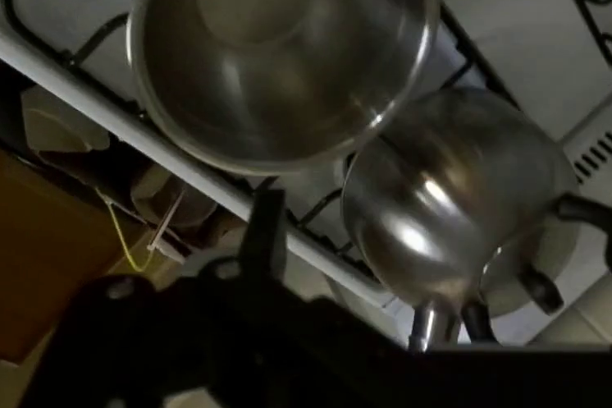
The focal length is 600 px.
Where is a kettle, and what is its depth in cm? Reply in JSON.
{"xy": [449, 176], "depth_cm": 44.3}
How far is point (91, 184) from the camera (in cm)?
68.7
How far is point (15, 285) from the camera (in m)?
1.50
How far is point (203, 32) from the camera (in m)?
0.39
